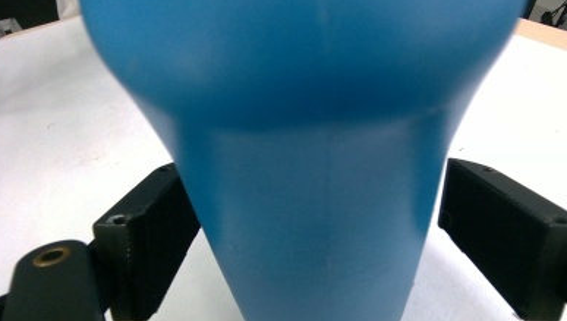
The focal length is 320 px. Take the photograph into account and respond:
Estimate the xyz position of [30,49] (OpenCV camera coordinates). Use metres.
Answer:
(-0.327, -0.144, 0.414)

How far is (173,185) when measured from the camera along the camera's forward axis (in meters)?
0.082

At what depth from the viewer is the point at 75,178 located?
240mm

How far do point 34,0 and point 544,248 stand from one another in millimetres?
1465

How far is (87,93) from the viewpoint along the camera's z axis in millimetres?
324

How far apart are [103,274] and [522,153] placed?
0.252m

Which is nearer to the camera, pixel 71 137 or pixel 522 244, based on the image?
pixel 522 244

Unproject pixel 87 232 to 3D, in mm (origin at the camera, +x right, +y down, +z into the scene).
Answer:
(-125, 46, 204)

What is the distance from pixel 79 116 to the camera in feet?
0.973

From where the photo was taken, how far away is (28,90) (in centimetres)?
34.1

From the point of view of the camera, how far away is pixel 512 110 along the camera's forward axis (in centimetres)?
24.5

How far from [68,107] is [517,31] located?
0.476m

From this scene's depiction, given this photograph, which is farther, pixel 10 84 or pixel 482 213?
pixel 10 84

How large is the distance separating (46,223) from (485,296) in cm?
26.5

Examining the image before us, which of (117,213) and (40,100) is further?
(40,100)

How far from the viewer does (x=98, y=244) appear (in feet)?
0.211

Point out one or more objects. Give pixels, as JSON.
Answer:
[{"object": "bottle", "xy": [304, 164]}]

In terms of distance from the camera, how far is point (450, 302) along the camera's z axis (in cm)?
15.3
